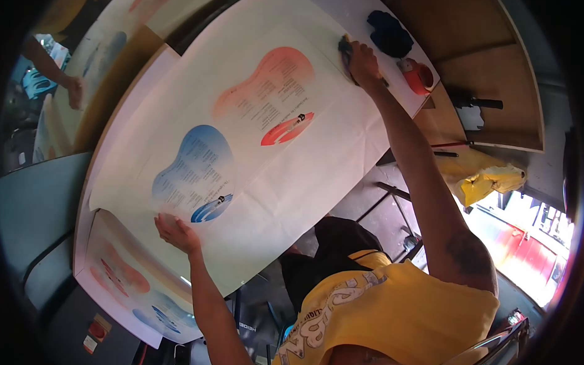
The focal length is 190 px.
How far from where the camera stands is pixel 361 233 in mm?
596

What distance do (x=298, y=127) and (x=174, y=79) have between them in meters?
0.351

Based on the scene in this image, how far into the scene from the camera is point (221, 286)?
57.8 cm

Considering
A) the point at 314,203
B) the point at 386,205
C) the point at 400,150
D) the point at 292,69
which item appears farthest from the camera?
the point at 386,205

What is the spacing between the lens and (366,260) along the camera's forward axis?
0.513 meters

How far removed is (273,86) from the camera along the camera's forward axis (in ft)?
1.479

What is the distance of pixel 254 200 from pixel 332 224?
34.4 cm

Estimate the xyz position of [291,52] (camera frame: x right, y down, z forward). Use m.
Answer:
(0.000, -0.351, 0.430)

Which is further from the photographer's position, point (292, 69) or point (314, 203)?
point (314, 203)

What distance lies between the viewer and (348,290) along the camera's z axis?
0.262 m

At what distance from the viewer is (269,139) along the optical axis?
1.583 ft

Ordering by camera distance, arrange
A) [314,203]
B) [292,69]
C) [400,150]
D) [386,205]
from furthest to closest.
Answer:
[386,205], [314,203], [292,69], [400,150]

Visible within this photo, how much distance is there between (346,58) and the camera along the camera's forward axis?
17.35 inches

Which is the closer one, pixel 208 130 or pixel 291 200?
pixel 208 130

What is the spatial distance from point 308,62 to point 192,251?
617 mm

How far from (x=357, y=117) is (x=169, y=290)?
34.97 inches

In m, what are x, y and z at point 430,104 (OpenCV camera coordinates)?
(0.704, -0.380, 0.710)

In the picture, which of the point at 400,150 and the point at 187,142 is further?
the point at 187,142

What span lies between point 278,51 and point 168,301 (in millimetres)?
938

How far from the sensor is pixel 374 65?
0.415 m

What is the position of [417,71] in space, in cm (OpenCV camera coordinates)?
(40.4, -34.5, 42.8)

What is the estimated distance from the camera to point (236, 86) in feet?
1.418

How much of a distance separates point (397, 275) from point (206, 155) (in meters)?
0.494
